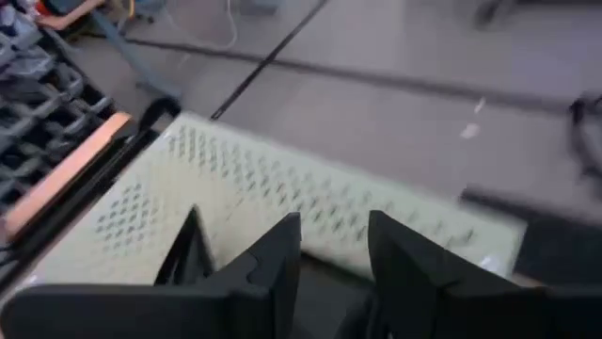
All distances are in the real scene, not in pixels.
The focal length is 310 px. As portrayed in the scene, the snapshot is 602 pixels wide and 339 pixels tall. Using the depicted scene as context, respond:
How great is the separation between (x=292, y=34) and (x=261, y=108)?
2.580 ft

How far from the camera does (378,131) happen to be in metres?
1.510

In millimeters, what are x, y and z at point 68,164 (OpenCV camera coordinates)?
(-477, -15, 615)

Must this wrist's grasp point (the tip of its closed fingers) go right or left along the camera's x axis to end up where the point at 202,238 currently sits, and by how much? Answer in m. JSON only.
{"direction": "left", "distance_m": 0.077}

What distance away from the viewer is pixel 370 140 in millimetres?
1490

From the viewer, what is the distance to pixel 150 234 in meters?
0.246

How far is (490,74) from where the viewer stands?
4.933 feet

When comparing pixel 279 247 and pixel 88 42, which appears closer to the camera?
pixel 279 247

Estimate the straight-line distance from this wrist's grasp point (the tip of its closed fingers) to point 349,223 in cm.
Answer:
9.2

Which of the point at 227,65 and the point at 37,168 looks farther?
the point at 227,65

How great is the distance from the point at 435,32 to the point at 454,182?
1.070 m

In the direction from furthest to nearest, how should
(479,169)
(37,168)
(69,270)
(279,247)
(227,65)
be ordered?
(227,65) → (37,168) → (479,169) → (69,270) → (279,247)

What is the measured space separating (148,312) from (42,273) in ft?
1.012

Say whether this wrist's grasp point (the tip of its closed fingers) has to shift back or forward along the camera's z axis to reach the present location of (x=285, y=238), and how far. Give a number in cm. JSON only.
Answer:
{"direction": "back", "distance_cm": 2.8}

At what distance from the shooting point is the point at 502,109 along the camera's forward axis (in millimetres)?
1364

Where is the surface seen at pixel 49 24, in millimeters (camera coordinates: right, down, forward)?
(-1354, -786, 1617)

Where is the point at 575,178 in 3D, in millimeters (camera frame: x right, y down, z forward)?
(993, 24, 1098)

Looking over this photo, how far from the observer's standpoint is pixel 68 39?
362.1cm

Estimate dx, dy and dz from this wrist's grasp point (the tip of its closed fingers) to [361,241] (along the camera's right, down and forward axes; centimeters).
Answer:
(2.6, 2.5, 8.0)

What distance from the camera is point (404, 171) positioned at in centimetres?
132.9

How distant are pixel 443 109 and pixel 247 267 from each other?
159.8 centimetres

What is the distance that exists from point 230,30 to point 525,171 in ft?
7.991

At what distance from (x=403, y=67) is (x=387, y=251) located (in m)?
1.835

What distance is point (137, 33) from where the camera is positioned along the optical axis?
11.089 ft

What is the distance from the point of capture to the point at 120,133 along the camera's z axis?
596 mm

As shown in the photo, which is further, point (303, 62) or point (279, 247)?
point (303, 62)

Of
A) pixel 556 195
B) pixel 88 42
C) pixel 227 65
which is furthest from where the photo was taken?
pixel 88 42
